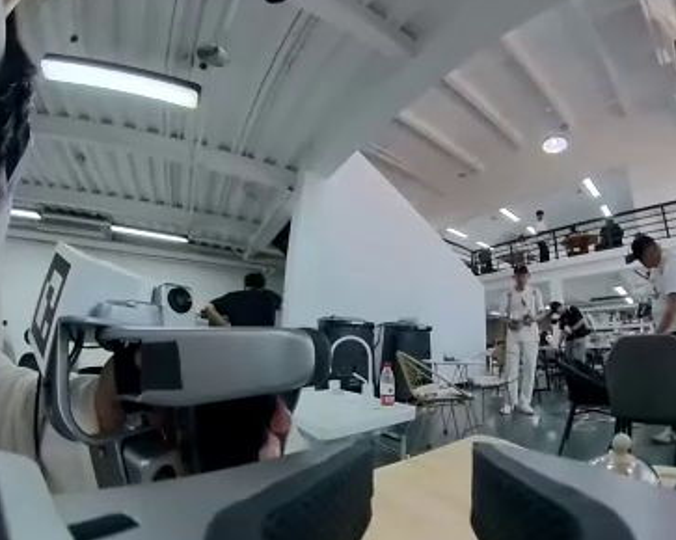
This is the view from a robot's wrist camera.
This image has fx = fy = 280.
depth of the point at [552, 107] = 428 centimeters
the point at [205, 75] camera range = 194 centimeters
camera-to-point at [539, 67] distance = 355 centimeters
the point at [259, 151]–the point at [339, 319] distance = 186 centimeters
closer to camera (the point at [330, 414] vs the point at [339, 319]) = The point at [330, 414]
